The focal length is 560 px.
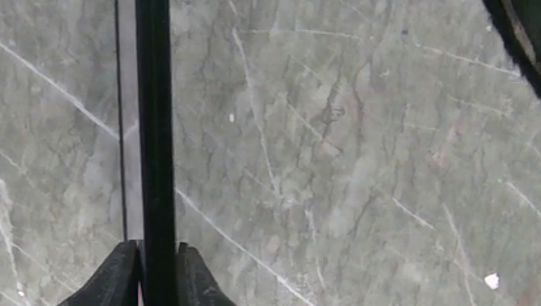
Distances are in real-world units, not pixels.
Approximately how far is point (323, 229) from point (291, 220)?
0.78 inches

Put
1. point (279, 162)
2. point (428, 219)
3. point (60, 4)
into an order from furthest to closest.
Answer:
point (428, 219), point (279, 162), point (60, 4)

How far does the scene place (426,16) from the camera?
33.1cm

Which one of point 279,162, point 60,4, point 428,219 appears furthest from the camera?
point 428,219

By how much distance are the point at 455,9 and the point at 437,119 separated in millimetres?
61

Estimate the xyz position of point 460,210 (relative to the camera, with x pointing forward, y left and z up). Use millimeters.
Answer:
(342, -108, -34)

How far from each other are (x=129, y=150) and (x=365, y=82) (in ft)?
0.442

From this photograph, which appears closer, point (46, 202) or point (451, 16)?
point (46, 202)

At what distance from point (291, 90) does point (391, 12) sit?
70mm

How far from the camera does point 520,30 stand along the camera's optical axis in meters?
0.123

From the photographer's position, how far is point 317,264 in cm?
32.4

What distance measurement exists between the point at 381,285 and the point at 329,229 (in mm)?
46

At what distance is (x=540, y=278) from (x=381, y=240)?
0.336ft

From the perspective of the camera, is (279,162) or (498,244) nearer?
(279,162)

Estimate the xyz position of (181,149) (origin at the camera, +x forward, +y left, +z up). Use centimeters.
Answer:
(30.3, 4.8, 0.2)

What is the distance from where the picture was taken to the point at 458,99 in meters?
0.338

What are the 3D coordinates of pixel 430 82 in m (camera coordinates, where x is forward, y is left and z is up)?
(0.333, -0.088, 0.039)

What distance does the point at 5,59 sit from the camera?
27.9cm

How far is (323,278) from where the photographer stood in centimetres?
32.5

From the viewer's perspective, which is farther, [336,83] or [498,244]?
[498,244]

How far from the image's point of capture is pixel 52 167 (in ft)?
0.941

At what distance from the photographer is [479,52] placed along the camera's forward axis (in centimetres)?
33.9

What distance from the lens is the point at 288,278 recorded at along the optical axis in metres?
0.320
